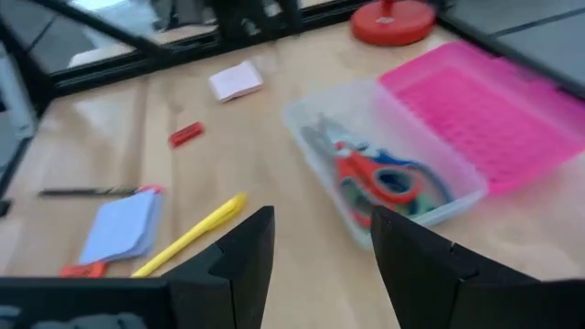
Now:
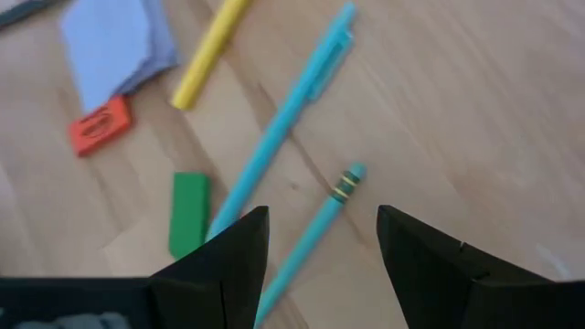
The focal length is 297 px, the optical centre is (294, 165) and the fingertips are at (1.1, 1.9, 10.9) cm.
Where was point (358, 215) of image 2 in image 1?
out of view
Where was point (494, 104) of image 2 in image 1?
out of view
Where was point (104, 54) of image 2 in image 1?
[110, 235]
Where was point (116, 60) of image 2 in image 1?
[114, 242]
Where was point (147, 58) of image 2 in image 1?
[130, 248]
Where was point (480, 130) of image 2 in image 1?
out of view
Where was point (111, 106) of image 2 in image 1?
[95, 266]
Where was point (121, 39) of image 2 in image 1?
[124, 231]
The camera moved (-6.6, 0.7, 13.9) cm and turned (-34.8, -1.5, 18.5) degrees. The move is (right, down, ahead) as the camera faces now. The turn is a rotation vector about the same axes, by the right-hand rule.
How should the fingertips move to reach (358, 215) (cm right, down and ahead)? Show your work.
Same point in image 1: out of view, so can't triangulate
Depth by eye ~ 14.0 cm
Right of the camera = (x - centre x) * depth / focal length = (358 - 294) * 14.0 / 297 = 3.0 cm
Down from the camera = (y - centre y) * depth / focal length = (215 - 165) * 14.0 / 297 = 2.4 cm
Offset = (right, down, depth) - fingertips = (3.0, 2.4, 14.0) - (1.1, 1.9, 10.9) = (1.9, 0.5, 3.1) cm
Between the fingers? no
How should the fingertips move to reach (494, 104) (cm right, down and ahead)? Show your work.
Same point in image 1: out of view, so can't triangulate
Depth by eye ~ 12.8 cm
Right of the camera = (x - centre x) * depth / focal length = (494 - 294) * 12.8 / 297 = 8.6 cm
Down from the camera = (y - centre y) * depth / focal length = (104 - 165) * 12.8 / 297 = -2.6 cm
Offset = (right, down, depth) - fingertips = (8.6, -2.6, 12.8) - (1.1, 1.9, 10.9) = (7.5, -4.5, 1.9) cm
Between the fingers? no
